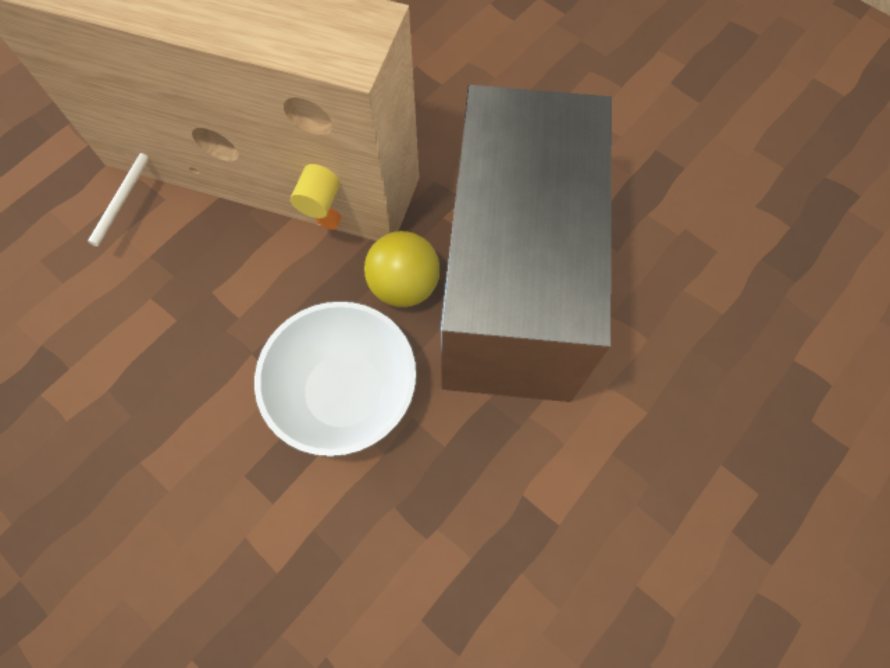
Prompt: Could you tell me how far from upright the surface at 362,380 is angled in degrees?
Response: 90

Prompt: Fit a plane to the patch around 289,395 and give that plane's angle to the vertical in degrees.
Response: 43

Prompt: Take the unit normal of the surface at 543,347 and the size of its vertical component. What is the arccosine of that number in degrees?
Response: 89

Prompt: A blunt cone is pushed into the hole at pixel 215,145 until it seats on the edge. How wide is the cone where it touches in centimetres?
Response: 3

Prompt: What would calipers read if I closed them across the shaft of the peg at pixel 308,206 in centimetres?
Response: 2

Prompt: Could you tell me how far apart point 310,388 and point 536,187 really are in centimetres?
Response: 16

